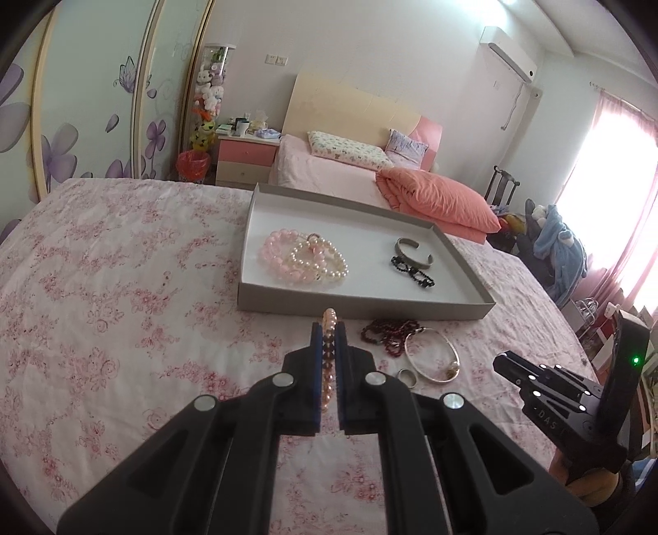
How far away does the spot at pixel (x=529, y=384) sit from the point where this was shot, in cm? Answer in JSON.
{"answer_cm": 14.3}
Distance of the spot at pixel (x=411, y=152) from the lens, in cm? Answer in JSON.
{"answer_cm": 206.1}
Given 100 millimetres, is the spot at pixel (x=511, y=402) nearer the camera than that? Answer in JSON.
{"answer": false}
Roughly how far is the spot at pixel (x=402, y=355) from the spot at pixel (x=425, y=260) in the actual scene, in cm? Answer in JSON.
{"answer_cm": 20.3}
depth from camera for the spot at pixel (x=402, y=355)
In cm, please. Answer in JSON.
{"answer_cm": 23.3}
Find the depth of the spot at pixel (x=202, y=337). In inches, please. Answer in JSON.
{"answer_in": 7.2}
